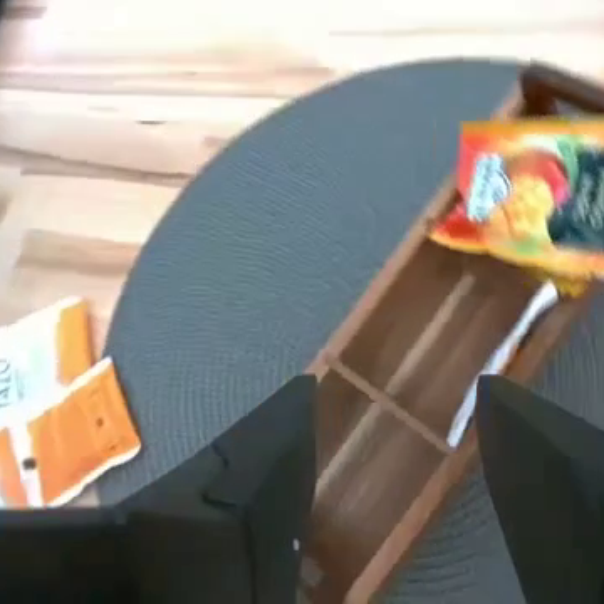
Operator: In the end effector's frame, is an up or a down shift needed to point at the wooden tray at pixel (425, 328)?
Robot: down
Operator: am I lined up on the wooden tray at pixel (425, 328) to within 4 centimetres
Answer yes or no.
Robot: no
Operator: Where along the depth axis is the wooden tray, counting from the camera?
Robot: 27.5 centimetres
